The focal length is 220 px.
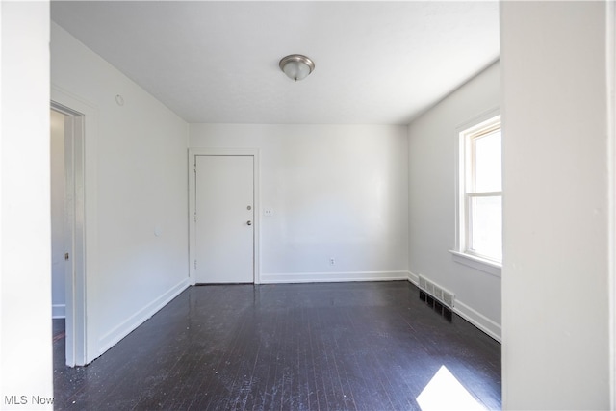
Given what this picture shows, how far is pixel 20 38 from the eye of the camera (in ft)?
1.46

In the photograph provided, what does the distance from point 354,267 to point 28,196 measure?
338 centimetres

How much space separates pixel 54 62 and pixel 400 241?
13.2 ft

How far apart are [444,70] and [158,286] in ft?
12.1

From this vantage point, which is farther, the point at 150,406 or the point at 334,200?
the point at 334,200

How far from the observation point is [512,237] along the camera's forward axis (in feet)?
1.49

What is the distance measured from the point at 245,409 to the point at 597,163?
5.98 feet

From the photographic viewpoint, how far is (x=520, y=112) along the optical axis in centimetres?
44

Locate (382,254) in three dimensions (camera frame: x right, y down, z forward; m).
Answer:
(1.16, 0.77, 3.46)

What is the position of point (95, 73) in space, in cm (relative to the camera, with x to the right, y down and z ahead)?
(-169, -105, 177)

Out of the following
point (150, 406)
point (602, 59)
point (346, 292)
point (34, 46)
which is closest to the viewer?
point (602, 59)

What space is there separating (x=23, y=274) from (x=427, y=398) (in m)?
1.98

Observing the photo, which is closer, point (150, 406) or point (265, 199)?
point (150, 406)

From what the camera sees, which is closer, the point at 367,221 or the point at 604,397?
the point at 604,397

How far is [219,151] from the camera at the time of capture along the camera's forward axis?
10.8 feet

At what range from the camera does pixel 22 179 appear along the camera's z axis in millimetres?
448

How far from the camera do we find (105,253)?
1864 millimetres

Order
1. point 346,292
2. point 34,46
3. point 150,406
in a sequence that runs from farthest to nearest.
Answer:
point 346,292 > point 150,406 > point 34,46

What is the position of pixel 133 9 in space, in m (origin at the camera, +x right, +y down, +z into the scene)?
(-1.06, -1.20, 1.35)

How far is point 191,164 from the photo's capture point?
128 inches

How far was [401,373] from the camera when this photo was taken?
160 cm

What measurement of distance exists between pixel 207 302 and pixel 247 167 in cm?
189

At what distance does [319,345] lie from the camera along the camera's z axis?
1914mm
